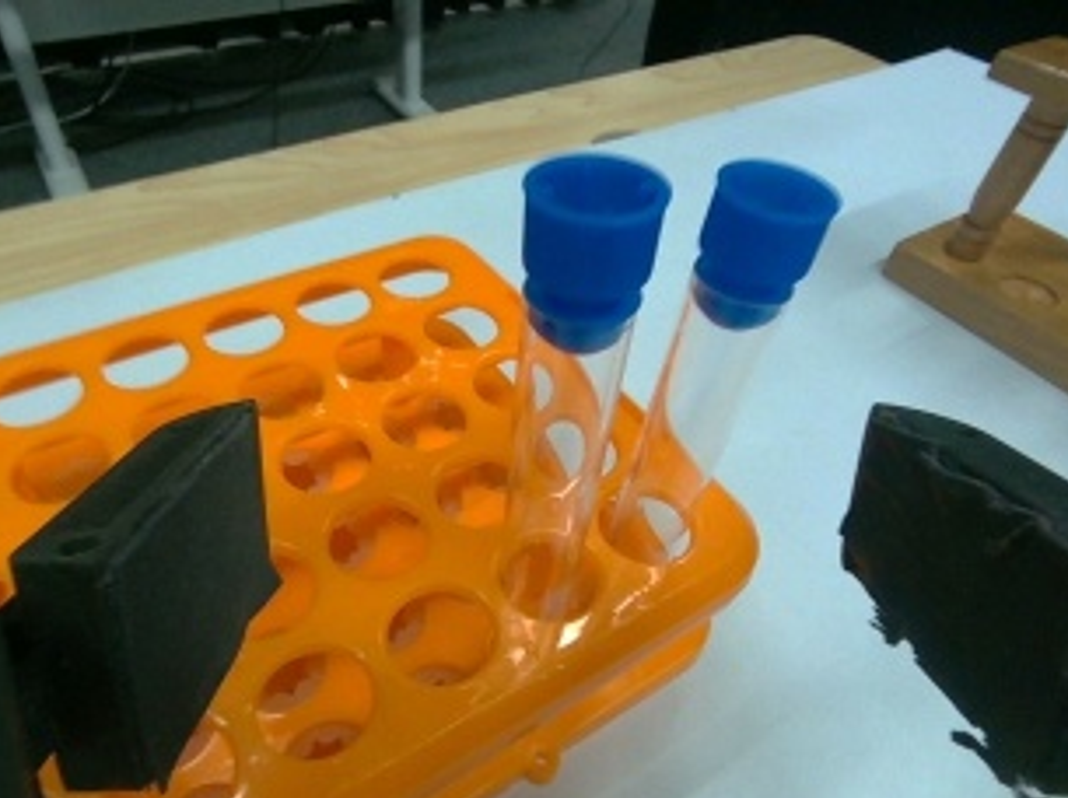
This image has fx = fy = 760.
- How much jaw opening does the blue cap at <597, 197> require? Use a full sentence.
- The blue cap at <597, 197> is roughly 0.014 meters across.
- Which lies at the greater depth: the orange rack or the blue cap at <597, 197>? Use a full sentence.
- Of the orange rack and the blue cap at <597, 197>, the one farther from the camera is the orange rack.
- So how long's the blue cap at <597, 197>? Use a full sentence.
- At its longest, the blue cap at <597, 197> measures roughly 0.022 meters.
